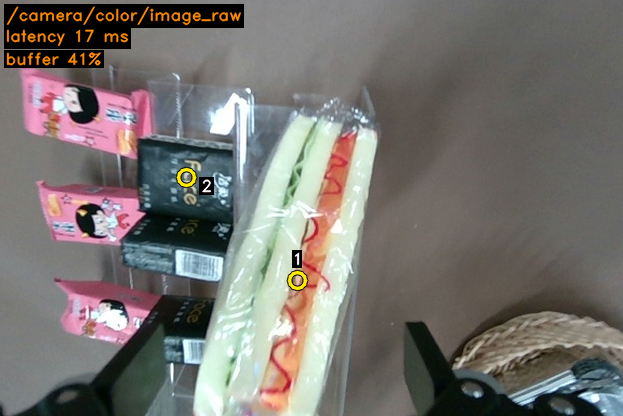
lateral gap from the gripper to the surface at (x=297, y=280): Right: 0.2 centimetres.
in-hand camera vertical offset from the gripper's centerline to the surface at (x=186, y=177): Up: 4.1 centimetres.
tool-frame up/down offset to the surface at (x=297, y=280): Up: 0.5 centimetres.
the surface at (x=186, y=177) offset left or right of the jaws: Left: 7.7 centimetres.
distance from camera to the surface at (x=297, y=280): 18.9 centimetres.
